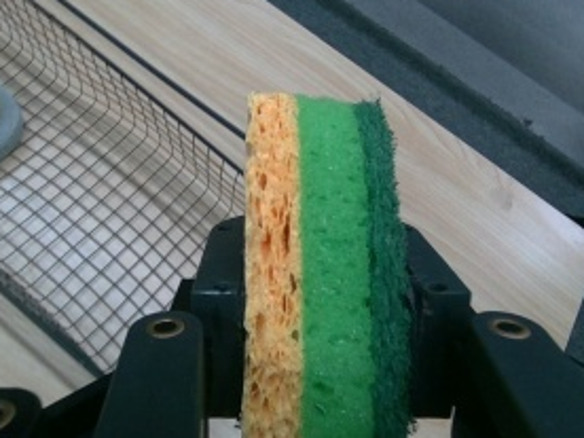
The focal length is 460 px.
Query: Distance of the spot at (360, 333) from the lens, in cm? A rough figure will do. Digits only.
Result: 7
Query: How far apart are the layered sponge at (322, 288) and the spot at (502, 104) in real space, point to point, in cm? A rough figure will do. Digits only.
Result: 151
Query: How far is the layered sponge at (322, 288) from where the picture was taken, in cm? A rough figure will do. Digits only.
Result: 7
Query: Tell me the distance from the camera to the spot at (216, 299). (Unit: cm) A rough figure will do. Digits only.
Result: 7
